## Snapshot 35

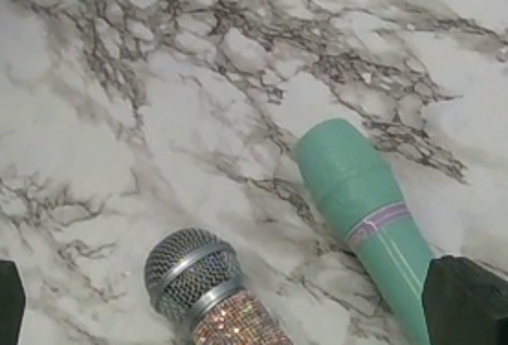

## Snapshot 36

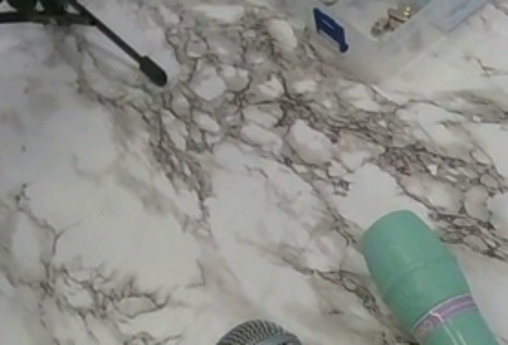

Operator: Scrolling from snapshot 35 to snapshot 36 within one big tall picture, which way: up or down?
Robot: up
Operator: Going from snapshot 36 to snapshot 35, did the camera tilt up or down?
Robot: down
